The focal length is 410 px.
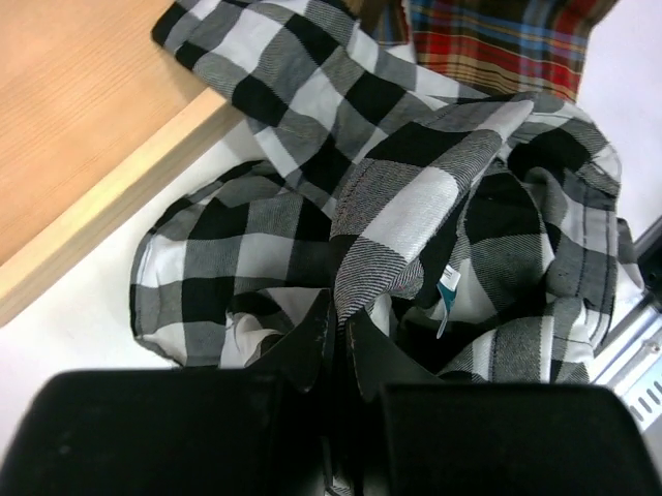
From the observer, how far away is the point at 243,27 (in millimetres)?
283

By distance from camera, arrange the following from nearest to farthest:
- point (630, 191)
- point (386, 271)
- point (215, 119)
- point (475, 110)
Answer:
point (386, 271) < point (475, 110) < point (215, 119) < point (630, 191)

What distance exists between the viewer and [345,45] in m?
0.292

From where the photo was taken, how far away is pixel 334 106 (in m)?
0.312

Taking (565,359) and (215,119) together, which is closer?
(565,359)

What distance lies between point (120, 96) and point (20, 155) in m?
0.090

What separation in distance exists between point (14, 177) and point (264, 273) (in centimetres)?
20.9

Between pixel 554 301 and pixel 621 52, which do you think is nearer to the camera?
pixel 554 301

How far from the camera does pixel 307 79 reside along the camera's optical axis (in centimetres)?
29.0

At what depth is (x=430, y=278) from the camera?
15.4cm

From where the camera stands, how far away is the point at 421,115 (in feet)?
1.081

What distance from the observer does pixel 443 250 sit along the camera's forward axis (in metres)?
0.158

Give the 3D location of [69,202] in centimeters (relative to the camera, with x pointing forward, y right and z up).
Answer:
(31.7, -21.1, 3.7)

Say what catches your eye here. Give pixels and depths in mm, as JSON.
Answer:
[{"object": "shirt", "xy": [409, 207], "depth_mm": 134}]

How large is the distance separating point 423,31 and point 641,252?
282 millimetres

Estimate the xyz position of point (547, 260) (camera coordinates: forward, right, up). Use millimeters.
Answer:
(206, 108, -6)

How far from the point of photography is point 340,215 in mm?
146

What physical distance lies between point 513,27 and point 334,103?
184 millimetres
